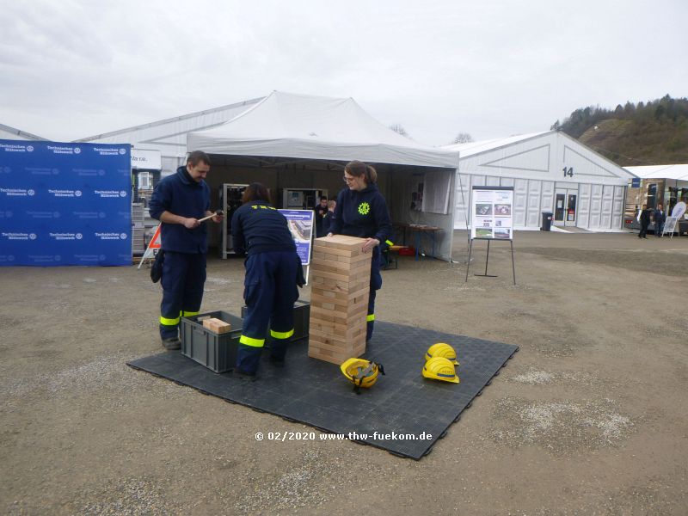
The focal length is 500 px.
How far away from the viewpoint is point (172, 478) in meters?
2.82

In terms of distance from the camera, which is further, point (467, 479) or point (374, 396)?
point (374, 396)

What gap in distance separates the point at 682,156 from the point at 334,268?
66.4m

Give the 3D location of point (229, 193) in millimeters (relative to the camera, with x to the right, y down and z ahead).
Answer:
(-2738, -1528, 11961)

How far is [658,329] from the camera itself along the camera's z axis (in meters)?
6.46

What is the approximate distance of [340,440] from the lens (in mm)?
3289

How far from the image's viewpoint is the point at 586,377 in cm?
464

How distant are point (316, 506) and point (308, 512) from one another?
2.4 inches

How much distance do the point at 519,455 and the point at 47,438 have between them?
9.94 feet

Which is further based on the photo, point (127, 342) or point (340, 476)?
point (127, 342)

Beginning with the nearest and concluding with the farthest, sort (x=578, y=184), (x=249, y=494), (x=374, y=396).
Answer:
(x=249, y=494), (x=374, y=396), (x=578, y=184)

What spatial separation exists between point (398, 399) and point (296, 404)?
0.80m

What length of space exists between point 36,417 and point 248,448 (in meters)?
1.57

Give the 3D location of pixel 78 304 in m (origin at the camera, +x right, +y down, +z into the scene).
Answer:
(-3.61, 0.64, 6.82)

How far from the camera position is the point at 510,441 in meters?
3.38

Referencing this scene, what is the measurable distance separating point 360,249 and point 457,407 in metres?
1.57

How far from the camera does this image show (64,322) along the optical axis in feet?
19.4

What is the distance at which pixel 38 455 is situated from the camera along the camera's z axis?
3.02m

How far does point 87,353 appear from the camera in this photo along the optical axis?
16.0 ft

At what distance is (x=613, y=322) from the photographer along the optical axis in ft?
22.3

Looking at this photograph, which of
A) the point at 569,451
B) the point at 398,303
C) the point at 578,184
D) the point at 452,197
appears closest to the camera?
the point at 569,451

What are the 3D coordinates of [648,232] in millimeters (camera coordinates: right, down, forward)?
(16126, -1342, 26531)
